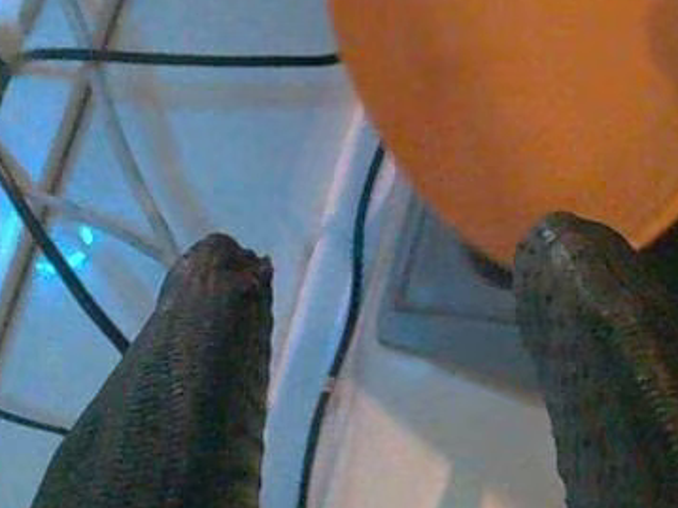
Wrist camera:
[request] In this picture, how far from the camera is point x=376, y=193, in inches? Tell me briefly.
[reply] The distance from the camera to point x=376, y=193 is 18.7 inches.
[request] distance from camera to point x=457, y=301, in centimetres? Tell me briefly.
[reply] Relative to the camera, point x=457, y=301 sits at a depth of 32.5 centimetres.
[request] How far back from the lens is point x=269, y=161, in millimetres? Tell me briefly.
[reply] The estimated depth of point x=269, y=161 from the camera is 474 millimetres.
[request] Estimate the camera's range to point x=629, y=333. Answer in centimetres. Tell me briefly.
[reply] The z-distance from the camera to point x=629, y=333 is 7.2 centimetres.
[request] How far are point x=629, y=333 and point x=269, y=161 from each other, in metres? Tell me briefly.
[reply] Point x=269, y=161 lies at a distance from point x=629, y=333 of about 0.413 metres.
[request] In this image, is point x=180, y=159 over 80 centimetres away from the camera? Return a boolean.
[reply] false
